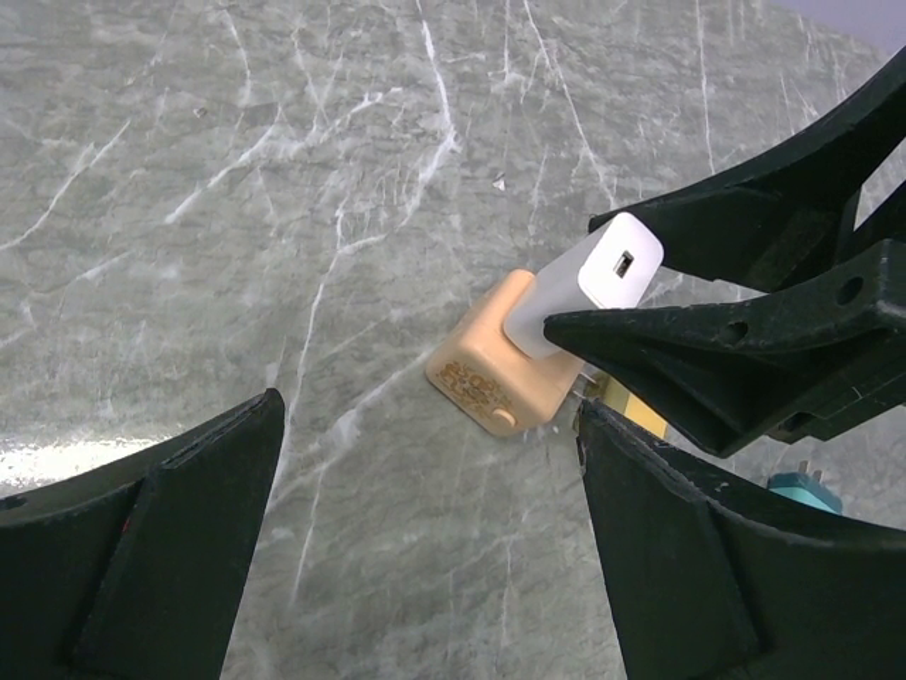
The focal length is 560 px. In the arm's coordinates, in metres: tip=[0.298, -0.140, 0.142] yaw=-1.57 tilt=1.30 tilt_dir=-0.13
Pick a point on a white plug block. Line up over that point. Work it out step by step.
White plug block: pixel (605, 272)
Where the gripper would land: (322, 475)
Gap right in the picture ~ 0.069 m
Gap up in the picture ~ 0.061 m
Picture right, in the arm's axes = (cos(yaw), sin(yaw)) = (cos(-1.57), sin(-1.57)) = (0.001, -1.000)
Picture up, in the arm's axes = (-sin(yaw), cos(yaw)) = (1.000, 0.001)
Move = gap right * picture right + gap up * picture up = 0.069 * (0.001, -1.000) + 0.061 * (1.000, 0.001) = (0.061, -0.069) m
Target = tip + move = (0.298, -0.140) + (0.061, -0.069) = (0.359, -0.209) m
Length of the move = sqrt(0.061**2 + (-0.069)**2) = 0.092 m
Lined up already (within 0.02 m)? 0.092 >= 0.02, so no
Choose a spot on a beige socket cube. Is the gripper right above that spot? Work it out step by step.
Beige socket cube: pixel (511, 390)
Where the gripper would land: (322, 475)
Gap right in the picture ~ 0.070 m
Gap up in the picture ~ 0.036 m
Picture right, in the arm's axes = (cos(yaw), sin(yaw)) = (cos(-1.57), sin(-1.57)) = (0.001, -1.000)
Picture up, in the arm's axes = (-sin(yaw), cos(yaw)) = (1.000, 0.001)
Move = gap right * picture right + gap up * picture up = 0.070 * (0.001, -1.000) + 0.036 * (1.000, 0.001) = (0.036, -0.070) m
Target = tip + move = (0.298, -0.140) + (0.036, -0.070) = (0.334, -0.210) m
Length of the move = sqrt(0.036**2 + (-0.070)**2) = 0.079 m
Lined up (within 0.02 m)? 0.079 >= 0.02, so no
